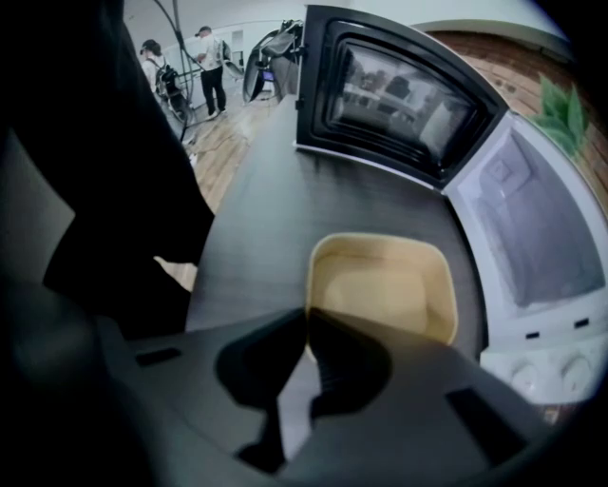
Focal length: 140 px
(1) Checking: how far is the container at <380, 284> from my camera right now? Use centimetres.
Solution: 15.1
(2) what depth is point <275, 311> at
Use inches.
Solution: 5.5
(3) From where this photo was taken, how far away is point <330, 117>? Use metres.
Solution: 0.207
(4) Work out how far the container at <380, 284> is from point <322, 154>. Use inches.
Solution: 9.9
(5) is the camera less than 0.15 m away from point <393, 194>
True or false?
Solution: false
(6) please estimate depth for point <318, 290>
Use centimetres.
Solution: 14.7
